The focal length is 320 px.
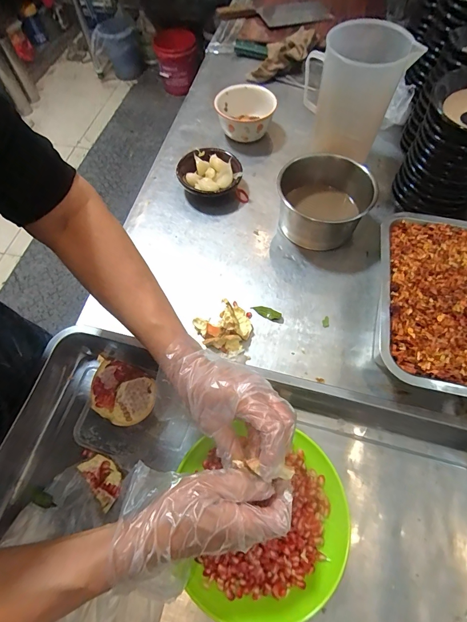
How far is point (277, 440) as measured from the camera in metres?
0.278

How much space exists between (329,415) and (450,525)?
0.558 feet

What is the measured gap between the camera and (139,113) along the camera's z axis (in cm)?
194.0

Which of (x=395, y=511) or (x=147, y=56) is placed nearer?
(x=395, y=511)

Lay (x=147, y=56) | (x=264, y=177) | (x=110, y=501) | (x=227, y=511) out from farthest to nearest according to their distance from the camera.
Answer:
(x=147, y=56)
(x=264, y=177)
(x=110, y=501)
(x=227, y=511)

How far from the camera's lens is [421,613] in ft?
1.092

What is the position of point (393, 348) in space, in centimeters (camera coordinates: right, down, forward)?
(18.2, 4.3, 37.1)

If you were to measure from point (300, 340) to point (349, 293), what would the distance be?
0.121m

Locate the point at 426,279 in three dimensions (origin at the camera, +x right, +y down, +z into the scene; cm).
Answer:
(24.3, -3.9, 40.8)

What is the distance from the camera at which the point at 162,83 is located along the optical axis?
195.7 centimetres

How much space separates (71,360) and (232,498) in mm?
303

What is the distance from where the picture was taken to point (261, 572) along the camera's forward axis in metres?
0.331

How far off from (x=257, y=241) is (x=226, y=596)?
48.4 cm

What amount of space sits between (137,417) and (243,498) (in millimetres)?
179

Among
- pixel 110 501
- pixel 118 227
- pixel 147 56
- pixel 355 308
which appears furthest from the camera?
pixel 147 56

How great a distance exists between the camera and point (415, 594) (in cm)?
34.0

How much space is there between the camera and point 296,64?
77.9 cm

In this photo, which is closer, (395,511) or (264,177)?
(395,511)

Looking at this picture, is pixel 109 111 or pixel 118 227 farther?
pixel 109 111

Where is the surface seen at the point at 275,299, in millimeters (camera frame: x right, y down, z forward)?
(67, -18, 519)

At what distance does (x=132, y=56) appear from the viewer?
200.1cm

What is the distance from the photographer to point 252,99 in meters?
0.678

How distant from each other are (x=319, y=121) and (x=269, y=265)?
379 mm
